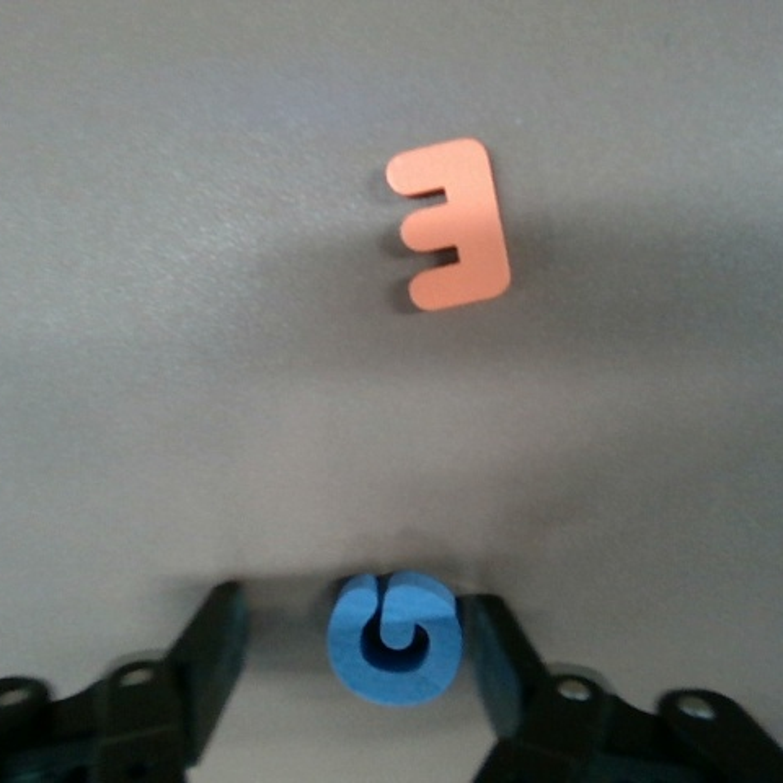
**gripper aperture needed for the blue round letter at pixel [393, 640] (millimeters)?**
31 millimeters

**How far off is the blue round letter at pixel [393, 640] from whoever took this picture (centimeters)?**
14.4 centimeters

